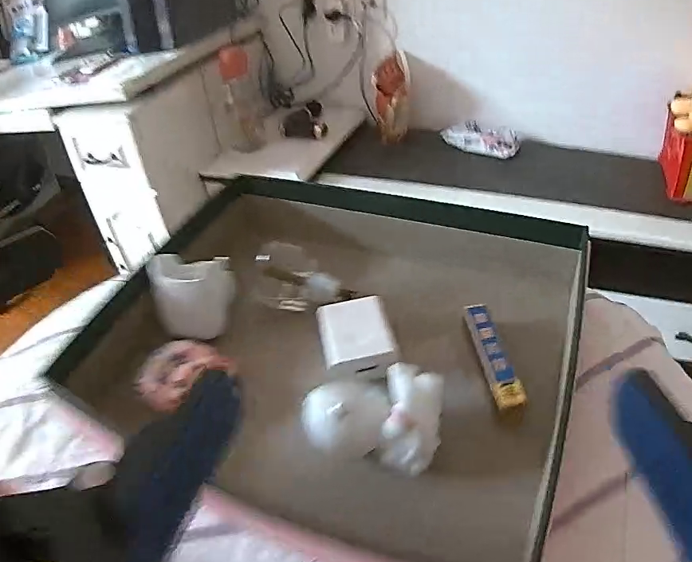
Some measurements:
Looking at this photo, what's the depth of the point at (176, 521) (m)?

0.085 metres

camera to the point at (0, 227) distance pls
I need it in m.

1.547 metres

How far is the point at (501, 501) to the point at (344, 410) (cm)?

9.1 centimetres

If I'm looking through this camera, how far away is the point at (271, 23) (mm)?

1221 millimetres

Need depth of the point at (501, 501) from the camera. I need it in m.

0.221 metres

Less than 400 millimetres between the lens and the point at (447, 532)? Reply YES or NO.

YES

